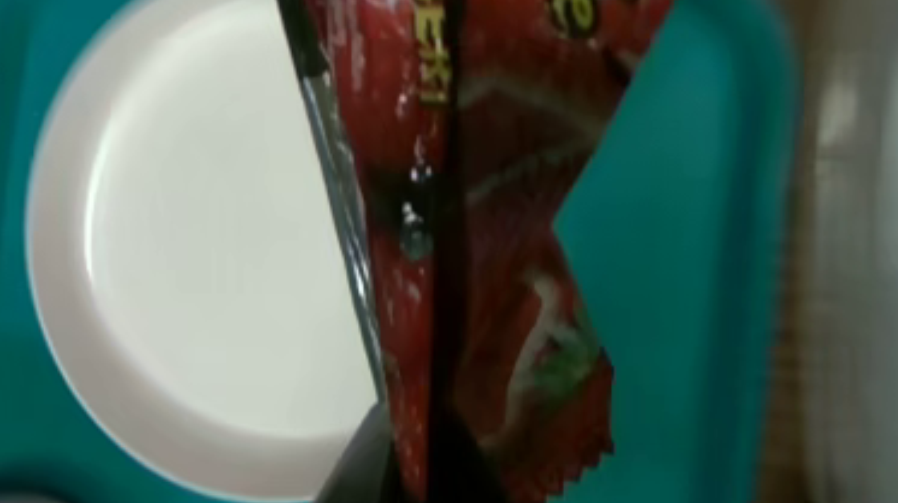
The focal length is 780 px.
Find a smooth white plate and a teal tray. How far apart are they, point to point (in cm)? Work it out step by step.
Smooth white plate: pixel (186, 268), depth ≈ 28.5 cm
Teal tray: pixel (672, 212), depth ≈ 25.0 cm
Difference across the image ≈ 16.7 cm
Depth difference = 28.5 - 25.0 = 3.5 cm
Straight-line distance = sqrt(difference across the image^2 + depth difference^2) = sqrt(16.7^2 + 3.5^2) = 17.1 cm
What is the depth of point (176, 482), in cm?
26.2
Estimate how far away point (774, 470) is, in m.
0.236
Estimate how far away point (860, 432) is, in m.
0.230
